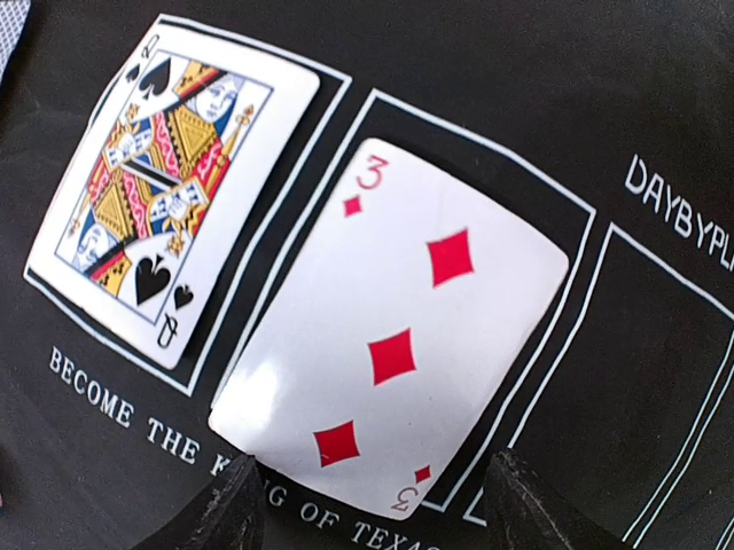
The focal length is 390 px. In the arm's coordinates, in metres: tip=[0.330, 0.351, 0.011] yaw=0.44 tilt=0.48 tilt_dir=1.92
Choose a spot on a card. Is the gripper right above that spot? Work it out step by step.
Card: at (419, 285)
Going straight down, the gripper lands at: (374, 473)
Offset right in the picture ≈ 0.012 m
Offset up in the picture ≈ 0.049 m
Picture right, in the arm's axes = (cos(yaw), sin(yaw)) = (cos(0.44), sin(0.44)) = (0.905, 0.426)
Picture up, in the arm's axes = (-sin(yaw), cos(yaw)) = (-0.426, 0.905)
Move = offset right × picture right + offset up × picture up = 0.012 × (0.905, 0.426) + 0.049 × (-0.426, 0.905) = (-0.010, 0.049) m
New position = tip + move = (0.330, 0.351) + (-0.010, 0.049) = (0.320, 0.400) m
Distance to move = √((-0.010)² + 0.049²) = 0.050 m
Lined up (within 0.02 m)? 0.050 ≥ 0.02, so no
